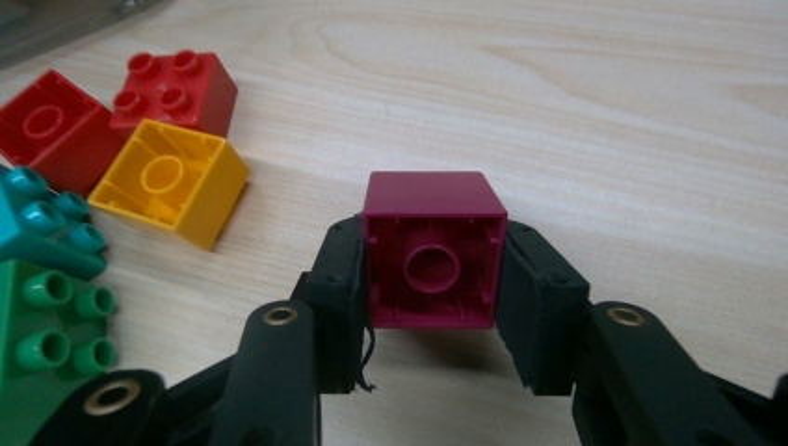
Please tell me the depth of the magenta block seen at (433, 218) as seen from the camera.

Maybe 88mm.

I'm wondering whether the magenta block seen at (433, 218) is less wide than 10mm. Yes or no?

no

